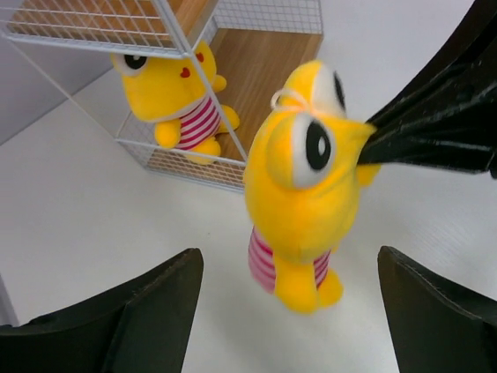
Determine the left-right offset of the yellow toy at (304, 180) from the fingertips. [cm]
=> 0.7 right
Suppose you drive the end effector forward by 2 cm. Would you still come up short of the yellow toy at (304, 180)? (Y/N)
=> Y
